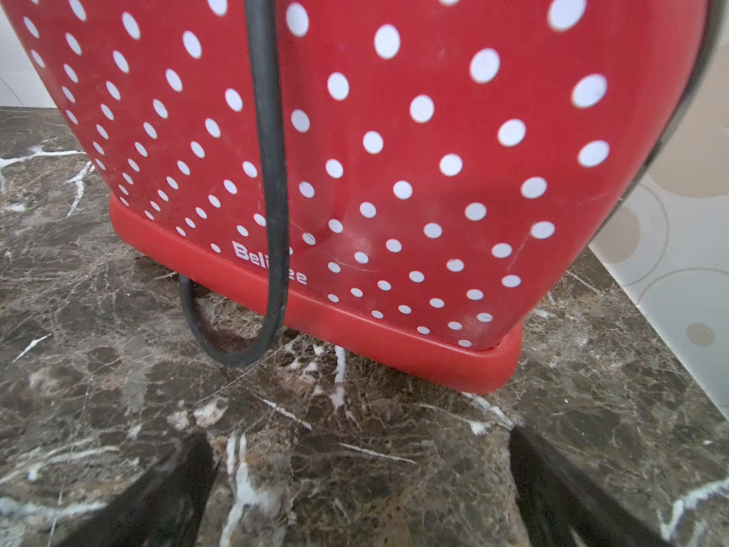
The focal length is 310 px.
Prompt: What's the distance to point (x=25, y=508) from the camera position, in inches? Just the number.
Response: 5.1

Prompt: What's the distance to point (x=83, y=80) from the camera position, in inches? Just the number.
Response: 4.8

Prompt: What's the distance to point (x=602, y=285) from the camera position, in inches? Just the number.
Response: 9.7

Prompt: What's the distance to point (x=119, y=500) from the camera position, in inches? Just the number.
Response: 2.6

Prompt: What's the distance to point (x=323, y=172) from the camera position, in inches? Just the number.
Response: 4.1

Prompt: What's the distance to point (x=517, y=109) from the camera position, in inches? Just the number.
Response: 3.0

